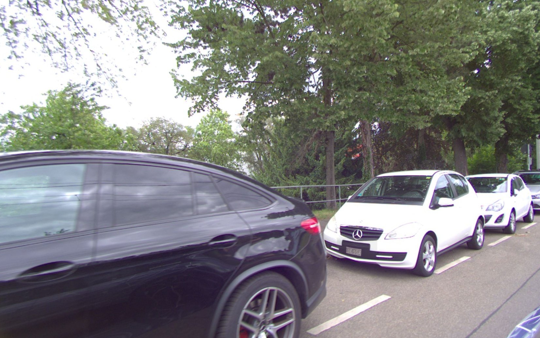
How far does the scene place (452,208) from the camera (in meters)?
5.61

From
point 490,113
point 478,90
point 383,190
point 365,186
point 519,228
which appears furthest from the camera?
point 490,113

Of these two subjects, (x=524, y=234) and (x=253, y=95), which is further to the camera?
(x=253, y=95)

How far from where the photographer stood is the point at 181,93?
11419mm

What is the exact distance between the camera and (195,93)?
11625 mm

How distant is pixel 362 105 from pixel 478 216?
412cm

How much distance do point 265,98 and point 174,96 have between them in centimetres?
416

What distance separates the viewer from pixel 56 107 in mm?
15669

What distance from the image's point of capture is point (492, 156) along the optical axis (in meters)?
28.6

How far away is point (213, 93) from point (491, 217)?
28.6 feet

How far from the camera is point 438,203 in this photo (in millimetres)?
5188

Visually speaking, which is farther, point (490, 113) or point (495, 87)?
point (490, 113)

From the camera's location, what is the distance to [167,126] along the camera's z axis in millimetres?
40922

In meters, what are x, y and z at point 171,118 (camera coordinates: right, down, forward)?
(-13.35, -6.62, 43.57)

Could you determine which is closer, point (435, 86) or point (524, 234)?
point (524, 234)

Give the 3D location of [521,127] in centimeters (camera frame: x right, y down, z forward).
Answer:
(1623, -256, 2097)

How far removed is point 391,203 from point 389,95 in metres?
4.60

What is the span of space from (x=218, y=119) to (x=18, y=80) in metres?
38.4

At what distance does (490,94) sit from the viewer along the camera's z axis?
15259 mm

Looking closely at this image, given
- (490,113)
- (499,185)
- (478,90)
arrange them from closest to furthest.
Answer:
1. (499,185)
2. (478,90)
3. (490,113)

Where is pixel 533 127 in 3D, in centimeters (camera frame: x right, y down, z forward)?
(1879, -285, 2320)

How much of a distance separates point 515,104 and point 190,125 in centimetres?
3882

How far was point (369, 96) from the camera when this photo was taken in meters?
9.79
